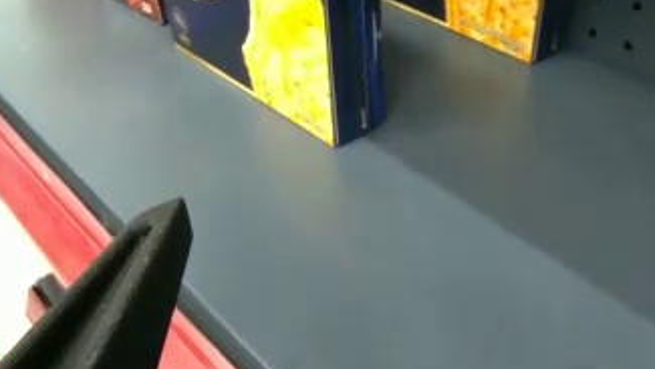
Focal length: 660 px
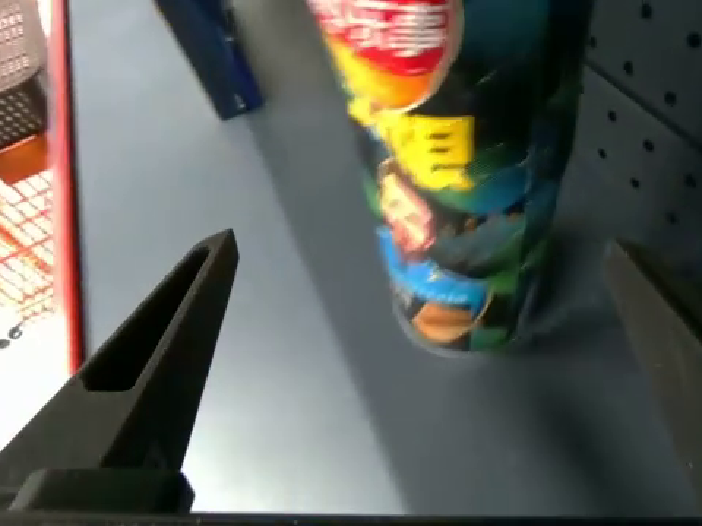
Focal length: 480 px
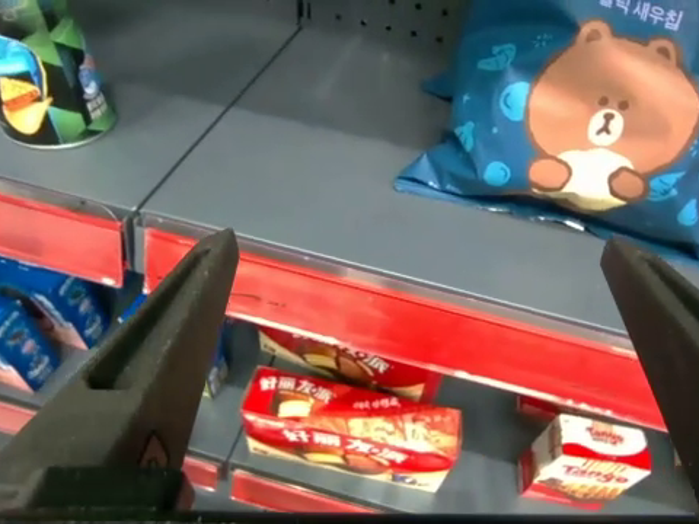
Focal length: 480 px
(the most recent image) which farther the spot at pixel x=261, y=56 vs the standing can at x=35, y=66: The spot at pixel x=261, y=56.
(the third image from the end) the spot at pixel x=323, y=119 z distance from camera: 32 cm.
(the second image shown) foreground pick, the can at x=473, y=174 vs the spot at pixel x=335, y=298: The can at x=473, y=174.
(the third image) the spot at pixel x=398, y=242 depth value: 27 cm.
